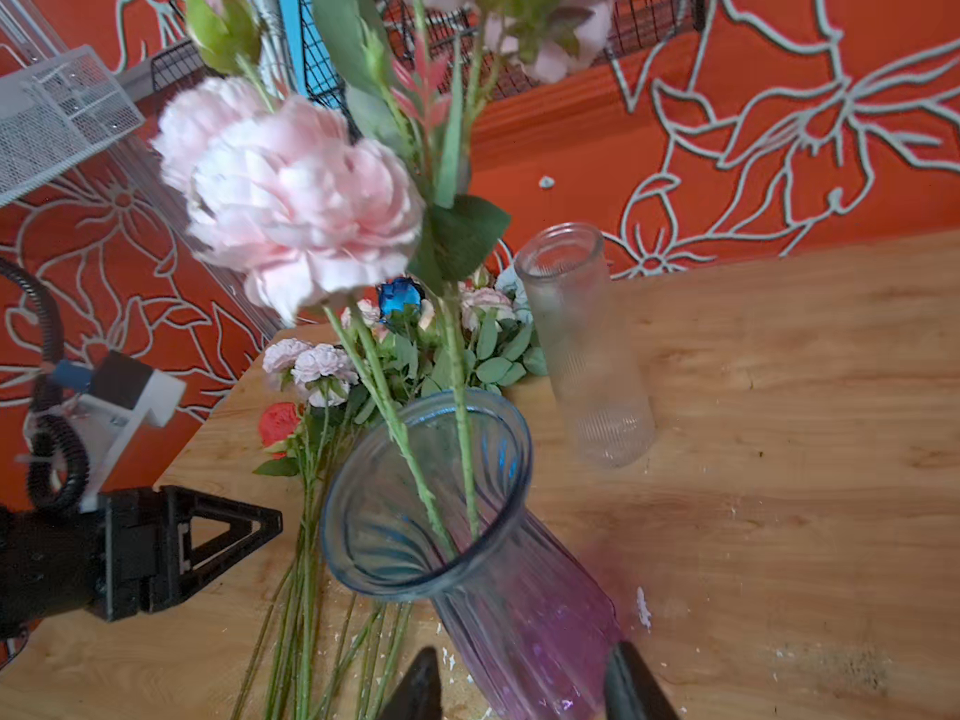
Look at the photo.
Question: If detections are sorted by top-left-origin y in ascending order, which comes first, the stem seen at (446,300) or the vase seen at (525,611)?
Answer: the stem

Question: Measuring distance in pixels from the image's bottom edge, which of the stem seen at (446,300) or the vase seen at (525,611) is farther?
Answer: the stem

